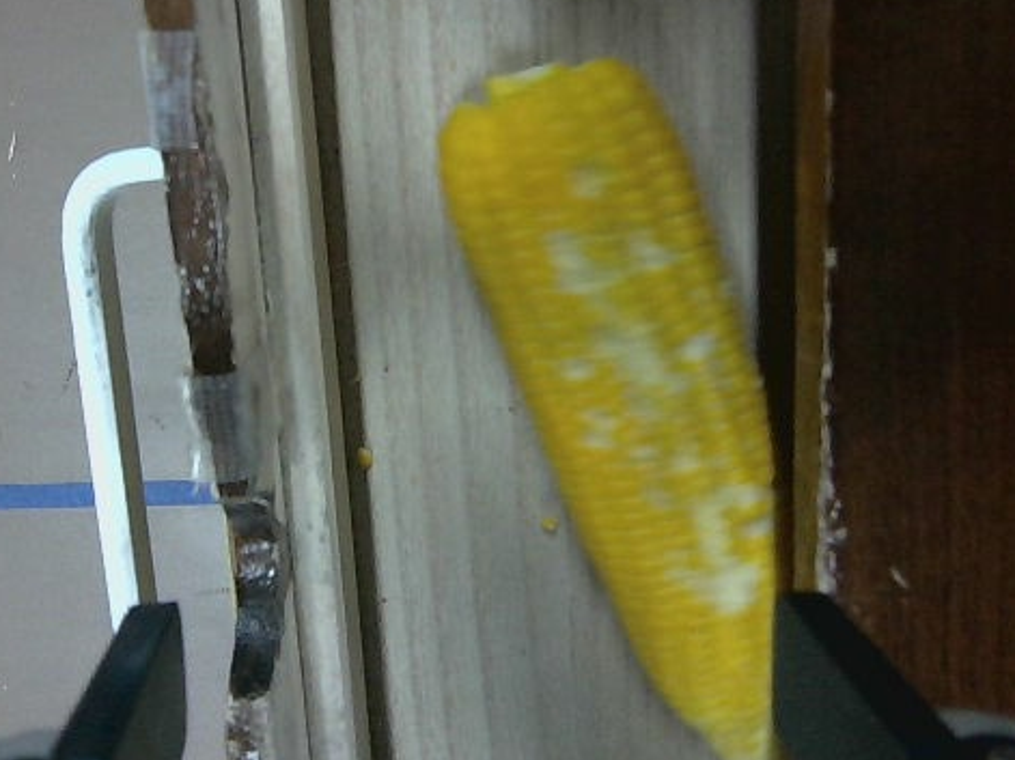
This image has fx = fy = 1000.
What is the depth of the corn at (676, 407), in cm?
21.7
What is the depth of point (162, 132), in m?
0.17
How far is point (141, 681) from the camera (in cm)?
12.4
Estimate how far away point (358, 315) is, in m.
0.24
